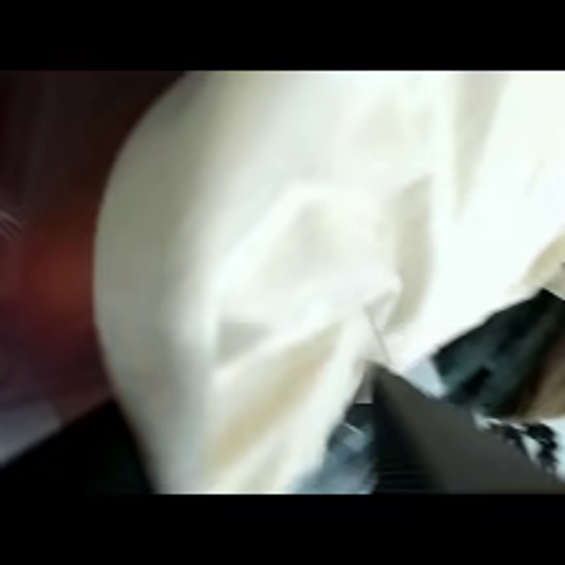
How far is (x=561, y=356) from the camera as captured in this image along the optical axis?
0.801 metres

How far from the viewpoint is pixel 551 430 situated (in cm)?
87.0

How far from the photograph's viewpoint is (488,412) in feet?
2.880

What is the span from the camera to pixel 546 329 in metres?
0.831

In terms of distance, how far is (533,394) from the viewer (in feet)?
2.746

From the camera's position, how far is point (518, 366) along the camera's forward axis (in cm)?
85.0
